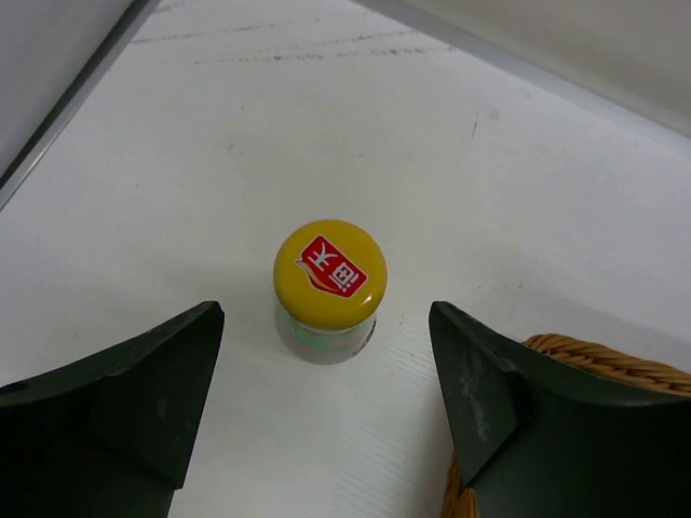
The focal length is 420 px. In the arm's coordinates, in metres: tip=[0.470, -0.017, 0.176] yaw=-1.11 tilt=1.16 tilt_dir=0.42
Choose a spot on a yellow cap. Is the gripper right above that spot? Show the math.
Yellow cap: at (329, 274)
Going straight down, the gripper lands at: (324, 311)
Gap right in the picture ≈ -0.001 m
Gap up in the picture ≈ 0.005 m
Picture right, in the arm's axes = (cos(yaw), sin(yaw)) = (cos(-1.11), sin(-1.11)) = (0.445, -0.896)
Picture up, in the arm's axes = (-sin(yaw), cos(yaw)) = (0.896, 0.445)
Move = gap right × picture right + gap up × picture up = -0.001 × (0.445, -0.896) + 0.005 × (0.896, 0.445) = (0.004, 0.003) m
New position = tip + move = (0.470, -0.017) + (0.004, 0.003) = (0.474, -0.014) m
Length of the move = √(0.004² + 0.003²) = 0.005 m
Lined up (within 0.02 m)? 0.005 < 0.02, so yes
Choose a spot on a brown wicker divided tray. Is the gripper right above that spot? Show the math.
Brown wicker divided tray: at (606, 363)
Going straight down, the gripper lands at: (324, 311)
Gap right in the picture ≈ 0.173 m
Gap up in the picture ≈ -0.013 m
Picture right, in the arm's axes = (cos(yaw), sin(yaw)) = (cos(-1.11), sin(-1.11)) = (0.445, -0.896)
Picture up, in the arm's axes = (-sin(yaw), cos(yaw)) = (0.896, 0.445)
Move = gap right × picture right + gap up × picture up = 0.173 × (0.445, -0.896) + (-0.013) × (0.896, 0.445) = (0.065, -0.161) m
New position = tip + move = (0.470, -0.017) + (0.065, -0.161) = (0.535, -0.178) m
Length of the move = √(0.065² + (-0.161)²) = 0.174 m
Lined up (within 0.02 m)? 0.174 ≥ 0.02, so no
